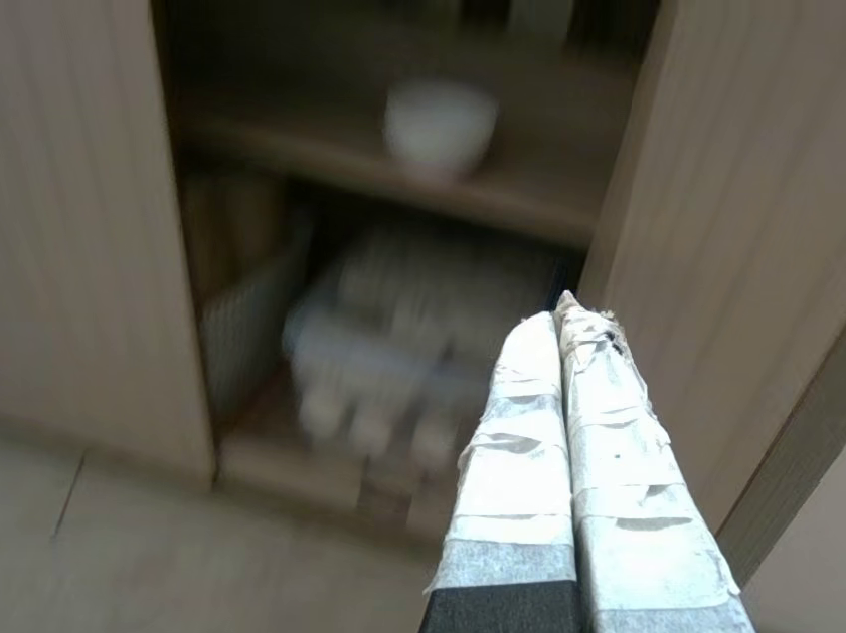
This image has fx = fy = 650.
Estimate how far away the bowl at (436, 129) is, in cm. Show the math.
True span: about 11.2 cm
Edge pixels: (385, 121), (490, 138)
Span in pixels = sqrt((490 - 385)^2 + (138 - 121)^2) = 106 px
Distance from the camera = focal length * true span / span in pixels = 650 * 11.2 / 106 = 68.7 cm
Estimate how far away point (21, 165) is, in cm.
63.6
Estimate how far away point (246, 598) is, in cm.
81.8
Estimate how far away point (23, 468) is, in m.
0.904
